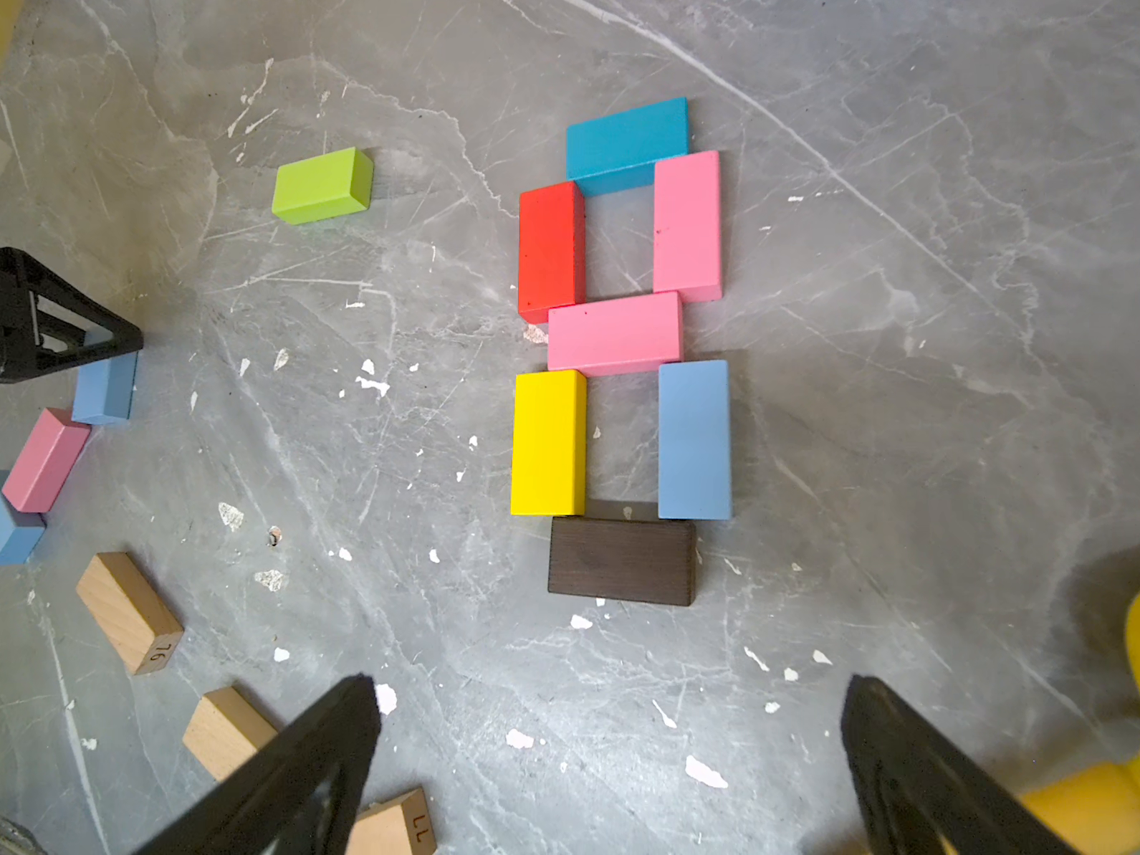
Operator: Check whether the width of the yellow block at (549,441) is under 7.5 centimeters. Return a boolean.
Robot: True
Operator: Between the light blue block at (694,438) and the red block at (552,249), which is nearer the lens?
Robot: light blue block
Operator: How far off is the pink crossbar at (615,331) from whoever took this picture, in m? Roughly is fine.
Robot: 0.21
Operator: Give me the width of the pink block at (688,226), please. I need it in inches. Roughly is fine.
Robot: 1
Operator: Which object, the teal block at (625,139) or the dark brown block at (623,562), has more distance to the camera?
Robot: teal block
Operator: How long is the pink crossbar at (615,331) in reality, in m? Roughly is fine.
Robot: 0.06
